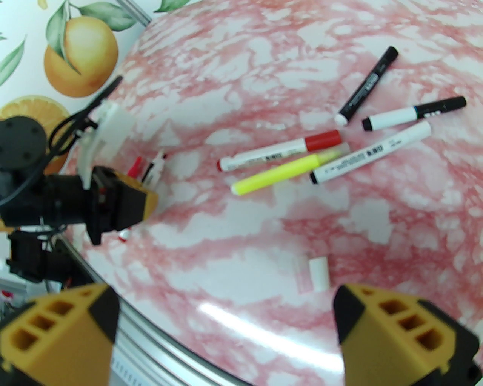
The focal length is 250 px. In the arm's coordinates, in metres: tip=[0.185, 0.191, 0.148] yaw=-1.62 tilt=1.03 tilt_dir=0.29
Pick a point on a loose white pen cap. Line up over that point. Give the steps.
Loose white pen cap: at (318, 273)
Spot straight below the gripper: (308, 297)
Error right in the picture ≈ 0.013 m
Error up in the picture ≈ 0.021 m
Picture right, in the arm's axes = (cos(yaw), sin(yaw)) = (cos(-1.62), sin(-1.62)) = (-0.049, -0.999)
Picture up, in the arm's axes = (-sin(yaw), cos(yaw)) = (0.999, -0.049)
Move = error right * picture right + error up * picture up = 0.013 * (-0.049, -0.999) + 0.021 * (0.999, -0.049) = (0.020, -0.014) m
Target = tip + move = (0.185, 0.191) + (0.020, -0.014) = (0.205, 0.177) m
Distance to move = sqrt(0.020^2 + (-0.014)^2) = 0.024 m
Lined up before moving (within 0.02 m)? 0.024 >= 0.02, so no
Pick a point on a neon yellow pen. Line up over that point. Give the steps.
Neon yellow pen: at (279, 174)
Spot straight below the gripper: (308, 297)
Error right in the picture ≈ -0.014 m
Error up in the picture ≈ 0.124 m
Picture right, in the arm's axes = (cos(yaw), sin(yaw)) = (cos(-1.62), sin(-1.62)) = (-0.049, -0.999)
Picture up, in the arm's axes = (-sin(yaw), cos(yaw)) = (0.999, -0.049)
Move = error right * picture right + error up * picture up = -0.014 * (-0.049, -0.999) + 0.124 * (0.999, -0.049) = (0.125, 0.008) m
Target = tip + move = (0.185, 0.191) + (0.125, 0.008) = (0.310, 0.199) m
Distance to move = sqrt(0.125^2 + 0.008^2) = 0.125 m
Lined up before moving (within 0.02 m)? 0.125 >= 0.02, so no
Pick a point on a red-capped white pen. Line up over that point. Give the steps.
Red-capped white pen: at (279, 151)
Spot straight below the gripper: (308, 297)
Error right in the picture ≈ -0.010 m
Error up in the picture ≈ 0.149 m
Picture right, in the arm's axes = (cos(yaw), sin(yaw)) = (cos(-1.62), sin(-1.62)) = (-0.049, -0.999)
Picture up, in the arm's axes = (-sin(yaw), cos(yaw)) = (0.999, -0.049)
Move = error right * picture right + error up * picture up = -0.010 * (-0.049, -0.999) + 0.149 * (0.999, -0.049) = (0.149, 0.003) m
Target = tip + move = (0.185, 0.191) + (0.149, 0.003) = (0.334, 0.194) m
Distance to move = sqrt(0.149^2 + 0.003^2) = 0.149 m
Lined up before moving (within 0.02 m)? 0.149 >= 0.02, so no
